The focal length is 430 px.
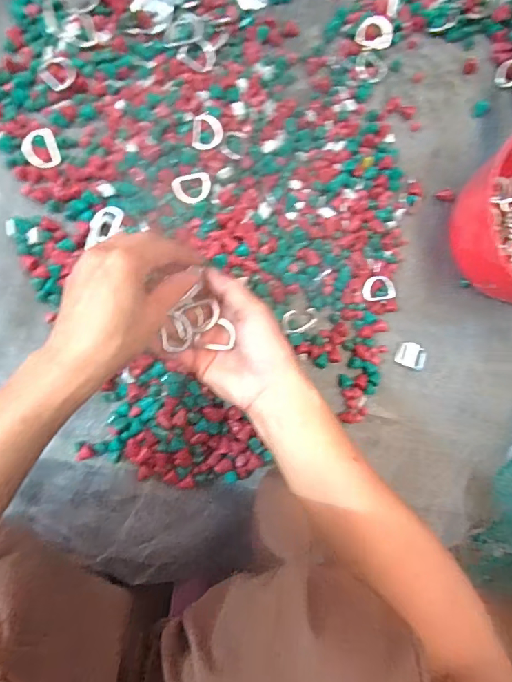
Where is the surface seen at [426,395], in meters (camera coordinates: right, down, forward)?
(0.190, 0.060, 0.473)

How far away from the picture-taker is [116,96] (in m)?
0.423

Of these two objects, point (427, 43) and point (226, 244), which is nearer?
point (226, 244)

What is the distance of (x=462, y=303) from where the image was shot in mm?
483

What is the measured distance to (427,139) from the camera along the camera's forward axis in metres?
0.474

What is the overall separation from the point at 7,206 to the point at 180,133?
7.13 inches

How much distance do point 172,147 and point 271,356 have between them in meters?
0.248

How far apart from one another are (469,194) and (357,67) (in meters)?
0.183

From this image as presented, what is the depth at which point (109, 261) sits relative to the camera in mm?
265

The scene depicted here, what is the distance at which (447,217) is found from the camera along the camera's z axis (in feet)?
1.540

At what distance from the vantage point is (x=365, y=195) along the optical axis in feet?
1.502

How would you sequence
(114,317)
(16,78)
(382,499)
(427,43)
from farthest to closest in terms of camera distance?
(427,43), (16,78), (382,499), (114,317)

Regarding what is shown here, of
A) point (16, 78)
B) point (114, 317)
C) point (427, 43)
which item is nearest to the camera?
point (114, 317)

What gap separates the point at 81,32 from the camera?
41.0 cm

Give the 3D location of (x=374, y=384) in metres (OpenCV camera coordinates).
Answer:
(0.127, 0.047, 0.457)

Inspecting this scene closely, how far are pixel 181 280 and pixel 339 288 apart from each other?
195 mm

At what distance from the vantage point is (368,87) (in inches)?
18.05

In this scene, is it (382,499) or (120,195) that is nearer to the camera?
(382,499)

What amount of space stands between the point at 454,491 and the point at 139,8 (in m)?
0.590

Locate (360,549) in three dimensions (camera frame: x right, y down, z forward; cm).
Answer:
(6.8, 13.6, 27.7)

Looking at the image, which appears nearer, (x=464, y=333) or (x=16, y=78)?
(x=16, y=78)

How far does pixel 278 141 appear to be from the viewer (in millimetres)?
443

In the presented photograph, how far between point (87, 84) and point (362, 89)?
0.285 metres
